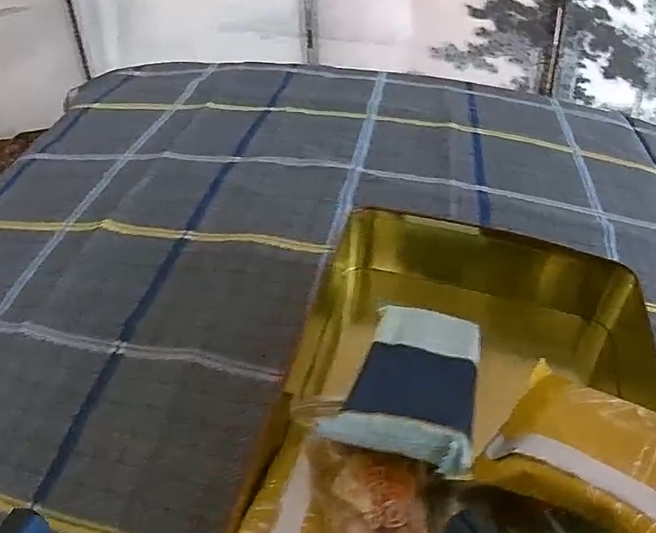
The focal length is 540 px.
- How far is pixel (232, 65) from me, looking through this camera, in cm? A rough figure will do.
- 65 cm
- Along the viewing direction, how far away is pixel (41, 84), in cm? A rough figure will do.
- 114 cm
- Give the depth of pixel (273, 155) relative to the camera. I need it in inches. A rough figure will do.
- 18 in
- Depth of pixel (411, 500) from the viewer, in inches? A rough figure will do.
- 7 in
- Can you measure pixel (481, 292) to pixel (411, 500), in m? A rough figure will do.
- 0.17 m
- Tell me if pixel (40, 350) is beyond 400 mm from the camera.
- no
